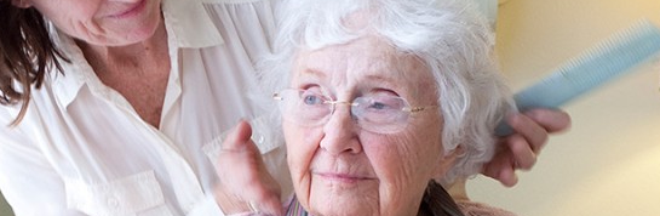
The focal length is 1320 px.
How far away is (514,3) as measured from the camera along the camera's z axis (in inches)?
92.7

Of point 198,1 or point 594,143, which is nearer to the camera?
point 198,1

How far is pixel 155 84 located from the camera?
1.71 meters

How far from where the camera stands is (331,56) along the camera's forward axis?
57.1 inches

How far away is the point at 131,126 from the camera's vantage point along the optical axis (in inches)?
66.2

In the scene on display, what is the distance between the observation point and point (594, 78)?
151 cm

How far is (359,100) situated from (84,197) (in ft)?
1.49

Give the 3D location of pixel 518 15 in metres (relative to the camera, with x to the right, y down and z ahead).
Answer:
(0.33, -0.16, 2.36)

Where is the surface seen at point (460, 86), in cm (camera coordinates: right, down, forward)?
(14, -2, 148)

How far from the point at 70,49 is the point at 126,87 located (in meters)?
0.09

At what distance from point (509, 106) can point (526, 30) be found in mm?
832

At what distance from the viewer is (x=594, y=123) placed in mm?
2417

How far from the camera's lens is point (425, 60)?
1462mm

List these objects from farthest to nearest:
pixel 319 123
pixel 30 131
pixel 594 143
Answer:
pixel 594 143 → pixel 30 131 → pixel 319 123

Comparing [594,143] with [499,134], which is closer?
[499,134]

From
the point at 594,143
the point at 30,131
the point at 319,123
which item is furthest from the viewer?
the point at 594,143

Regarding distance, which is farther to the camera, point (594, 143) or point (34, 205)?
point (594, 143)

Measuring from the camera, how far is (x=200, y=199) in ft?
5.50

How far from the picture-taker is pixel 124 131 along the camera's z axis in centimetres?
170

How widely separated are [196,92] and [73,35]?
0.65 feet

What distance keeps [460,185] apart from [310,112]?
1.07ft

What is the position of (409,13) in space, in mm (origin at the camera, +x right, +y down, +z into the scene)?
(87, -104, 1479)

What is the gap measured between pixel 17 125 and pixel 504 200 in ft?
3.35
